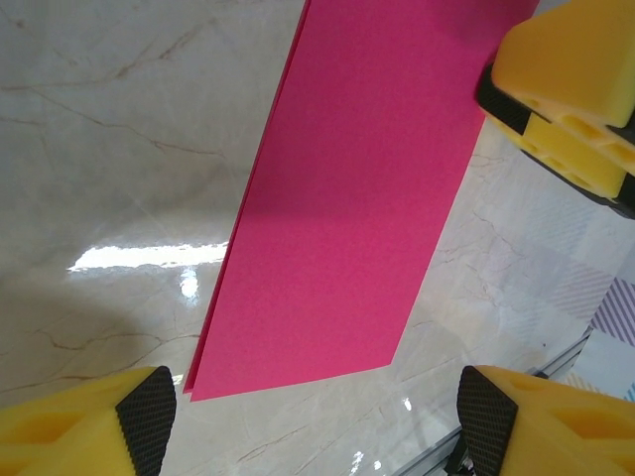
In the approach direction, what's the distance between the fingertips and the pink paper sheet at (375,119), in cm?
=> 5.0
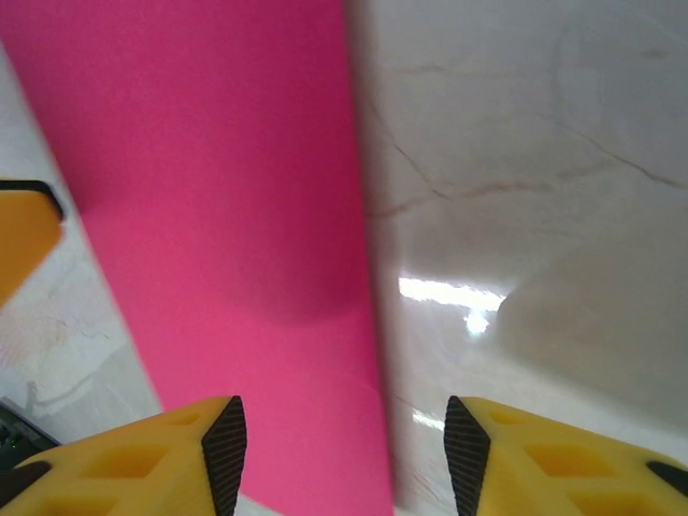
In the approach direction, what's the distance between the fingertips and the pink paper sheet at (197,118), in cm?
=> 6.3
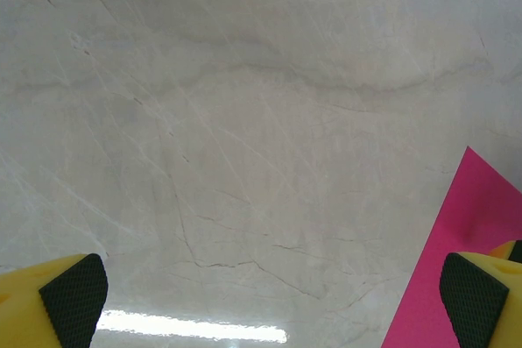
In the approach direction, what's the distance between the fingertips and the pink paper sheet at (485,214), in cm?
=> 17.6
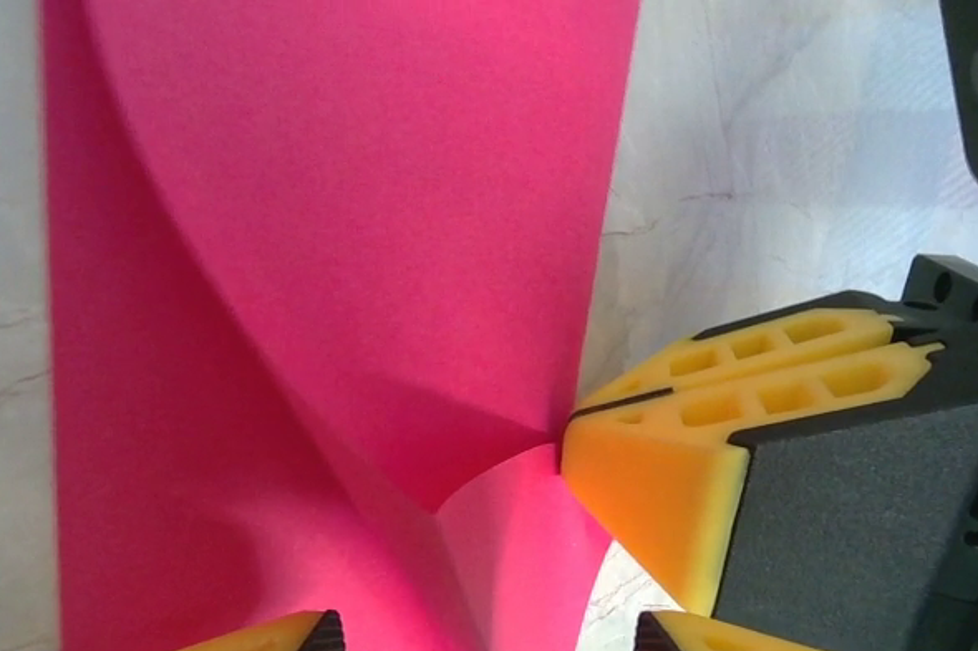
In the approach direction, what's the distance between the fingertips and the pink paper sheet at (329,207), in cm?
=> 2.5
